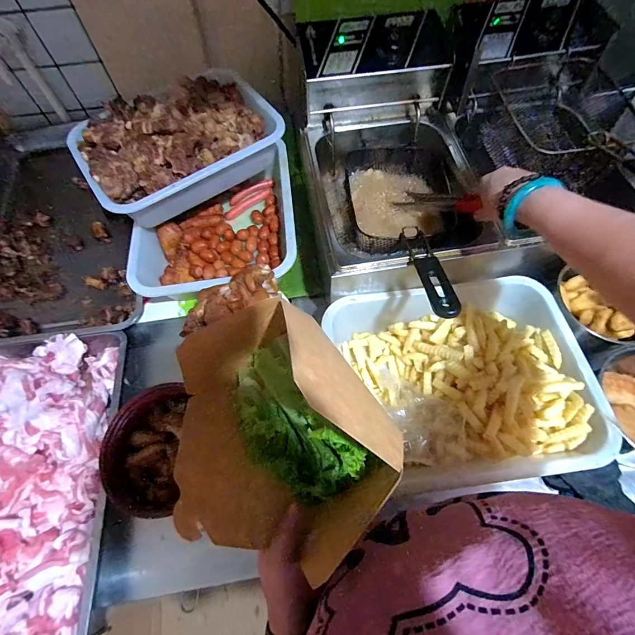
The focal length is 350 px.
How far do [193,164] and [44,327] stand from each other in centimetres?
42.3

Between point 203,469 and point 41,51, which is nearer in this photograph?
point 203,469

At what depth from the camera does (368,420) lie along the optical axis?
0.284 meters

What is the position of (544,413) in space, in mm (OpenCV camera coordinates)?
(337, 143, 520)

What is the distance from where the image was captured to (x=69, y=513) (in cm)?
49.4

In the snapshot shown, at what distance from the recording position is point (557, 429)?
0.512 m

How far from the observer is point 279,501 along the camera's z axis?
34.1cm

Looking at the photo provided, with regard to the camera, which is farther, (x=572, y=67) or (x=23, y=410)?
(x=572, y=67)

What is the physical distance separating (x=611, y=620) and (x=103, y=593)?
56.9cm

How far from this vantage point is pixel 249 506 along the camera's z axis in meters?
0.326

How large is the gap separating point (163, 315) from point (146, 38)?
0.632 m

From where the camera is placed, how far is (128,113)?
63.9 centimetres

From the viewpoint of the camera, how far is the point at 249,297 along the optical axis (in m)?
0.515

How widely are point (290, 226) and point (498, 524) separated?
527 mm

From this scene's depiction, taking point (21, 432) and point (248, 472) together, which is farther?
point (21, 432)

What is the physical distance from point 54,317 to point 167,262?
0.810ft

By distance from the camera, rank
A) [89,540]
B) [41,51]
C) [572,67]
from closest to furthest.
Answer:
[89,540]
[572,67]
[41,51]

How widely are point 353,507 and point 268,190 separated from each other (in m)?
0.652

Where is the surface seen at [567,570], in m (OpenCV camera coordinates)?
(0.138, 0.140, 0.193)

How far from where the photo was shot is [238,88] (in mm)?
705

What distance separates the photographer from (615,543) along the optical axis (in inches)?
7.51

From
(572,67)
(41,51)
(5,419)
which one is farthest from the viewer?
(41,51)

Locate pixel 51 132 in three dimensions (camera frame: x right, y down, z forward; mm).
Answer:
(-652, -455, 858)
